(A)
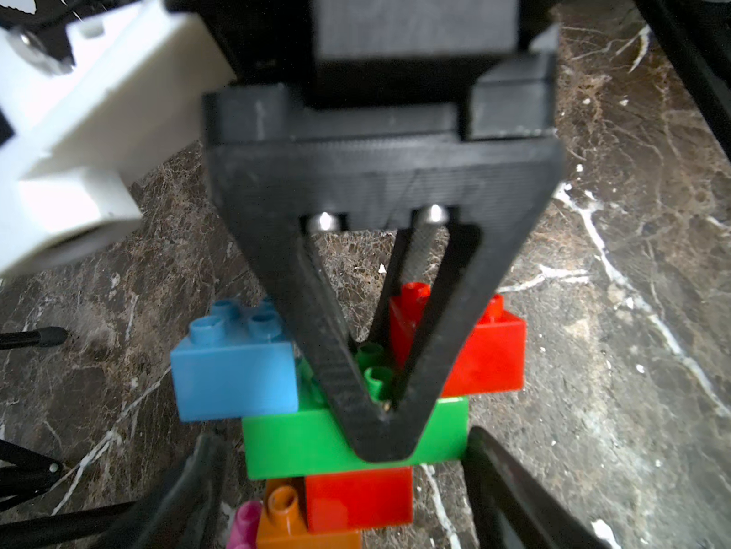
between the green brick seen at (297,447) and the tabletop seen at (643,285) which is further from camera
the tabletop
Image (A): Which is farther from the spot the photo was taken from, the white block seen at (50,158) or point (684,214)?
point (684,214)
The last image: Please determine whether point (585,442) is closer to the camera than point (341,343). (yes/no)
no
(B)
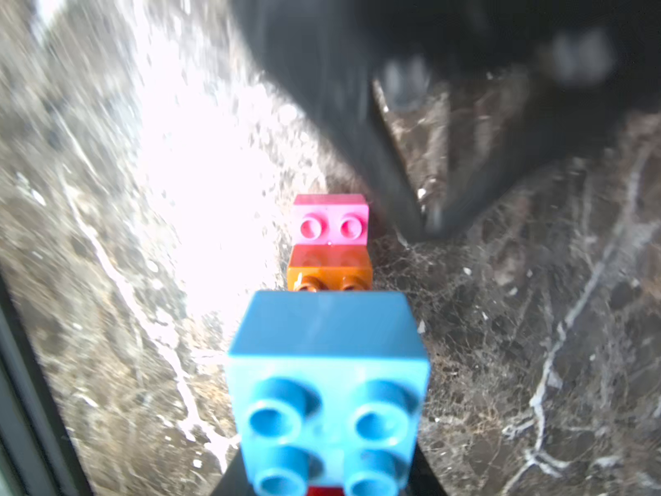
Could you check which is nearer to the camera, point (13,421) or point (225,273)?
point (225,273)
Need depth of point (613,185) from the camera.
14.7 centimeters
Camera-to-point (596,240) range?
15.4 centimeters
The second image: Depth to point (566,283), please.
16.0 centimeters
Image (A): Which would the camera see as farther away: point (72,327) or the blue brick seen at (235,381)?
point (72,327)
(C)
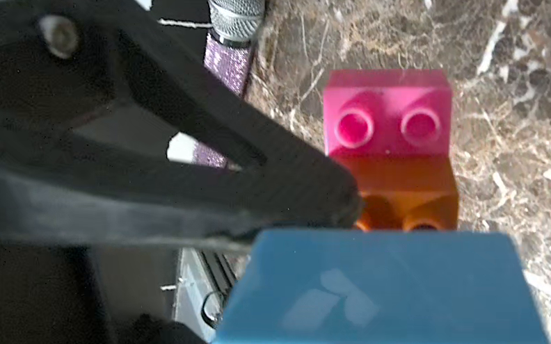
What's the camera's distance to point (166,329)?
16.6 centimeters
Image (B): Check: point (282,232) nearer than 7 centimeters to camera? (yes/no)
no
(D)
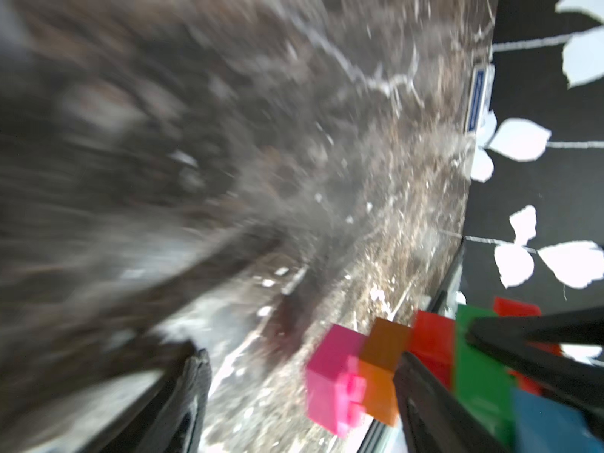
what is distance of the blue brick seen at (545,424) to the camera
9.0 centimeters
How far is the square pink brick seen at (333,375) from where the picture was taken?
11.4 centimeters
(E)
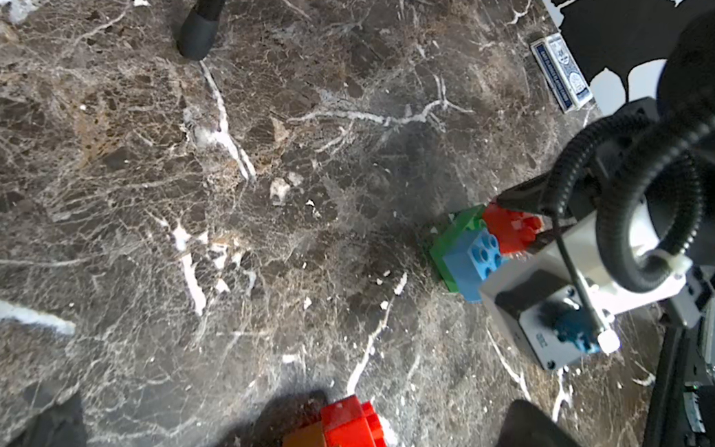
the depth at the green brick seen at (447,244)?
34.0 centimeters
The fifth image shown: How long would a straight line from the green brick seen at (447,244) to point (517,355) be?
10.6 centimeters
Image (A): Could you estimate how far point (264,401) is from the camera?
8.0 centimeters
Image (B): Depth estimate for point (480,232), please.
15.4 centimeters
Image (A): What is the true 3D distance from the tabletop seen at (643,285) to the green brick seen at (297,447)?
25.3 centimeters
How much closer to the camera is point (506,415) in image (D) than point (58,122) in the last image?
8.6 centimeters
